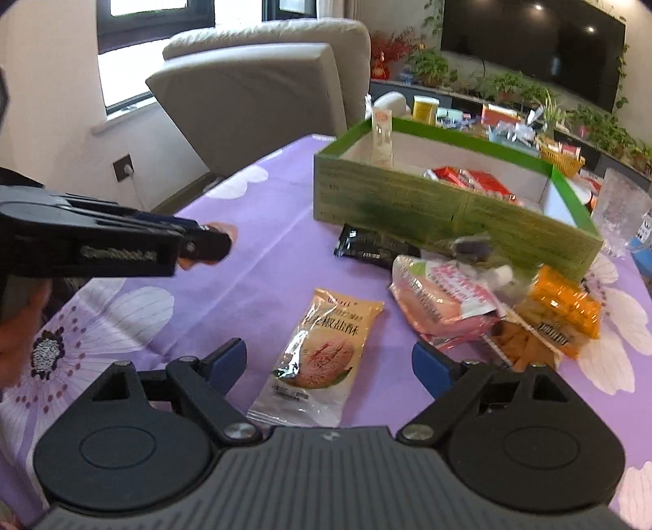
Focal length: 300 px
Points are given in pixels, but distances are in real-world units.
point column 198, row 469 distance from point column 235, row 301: 17.9cm.
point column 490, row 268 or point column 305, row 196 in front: Point column 490, row 268.
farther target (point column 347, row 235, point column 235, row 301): Point column 347, row 235.
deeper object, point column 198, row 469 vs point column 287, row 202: Point column 287, row 202.
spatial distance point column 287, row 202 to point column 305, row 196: 2.2cm.
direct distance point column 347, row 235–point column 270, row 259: 6.8cm.
